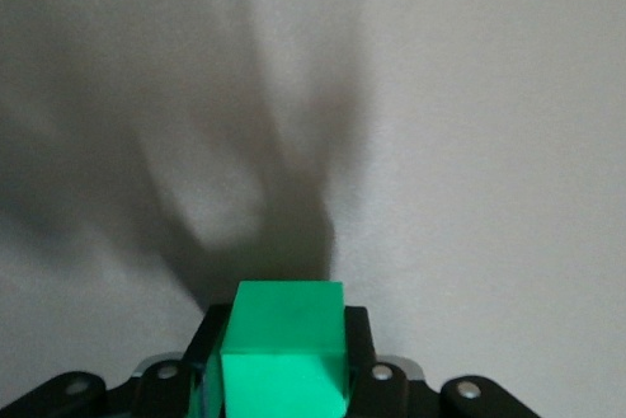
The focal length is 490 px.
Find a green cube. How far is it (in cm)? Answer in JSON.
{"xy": [285, 365], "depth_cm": 12.9}
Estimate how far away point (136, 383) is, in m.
0.122
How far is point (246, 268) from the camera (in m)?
0.168
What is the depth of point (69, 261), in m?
0.156
